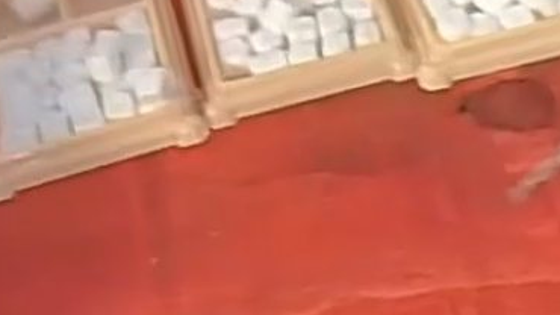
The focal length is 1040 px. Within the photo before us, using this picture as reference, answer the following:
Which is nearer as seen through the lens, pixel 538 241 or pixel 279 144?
pixel 538 241

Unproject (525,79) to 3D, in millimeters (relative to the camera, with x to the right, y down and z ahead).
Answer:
(90, -28, 375)

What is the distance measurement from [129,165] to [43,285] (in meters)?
0.05

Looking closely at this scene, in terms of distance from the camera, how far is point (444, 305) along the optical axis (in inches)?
12.95

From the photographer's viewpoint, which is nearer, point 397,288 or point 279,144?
point 397,288

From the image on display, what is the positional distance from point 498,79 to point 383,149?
0.167ft

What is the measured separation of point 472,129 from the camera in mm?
367

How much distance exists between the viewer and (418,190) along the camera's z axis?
35.7 centimetres

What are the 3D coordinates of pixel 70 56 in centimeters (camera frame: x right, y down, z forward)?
(-7.8, -3.8, 39.2)

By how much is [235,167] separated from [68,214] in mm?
60

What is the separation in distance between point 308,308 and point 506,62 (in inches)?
4.68

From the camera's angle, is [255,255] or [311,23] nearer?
[255,255]

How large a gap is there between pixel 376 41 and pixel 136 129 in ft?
0.30

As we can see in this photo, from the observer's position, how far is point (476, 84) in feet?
1.24

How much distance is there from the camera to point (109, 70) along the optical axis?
1.263 ft

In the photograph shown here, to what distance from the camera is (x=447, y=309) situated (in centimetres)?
32.8

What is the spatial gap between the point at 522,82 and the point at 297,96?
0.08 meters

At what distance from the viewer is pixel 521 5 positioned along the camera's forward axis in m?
0.38

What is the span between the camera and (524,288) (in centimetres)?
32.8

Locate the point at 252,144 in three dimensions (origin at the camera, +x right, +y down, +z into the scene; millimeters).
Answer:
(-10, -5, 378)

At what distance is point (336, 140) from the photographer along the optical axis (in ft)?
1.23
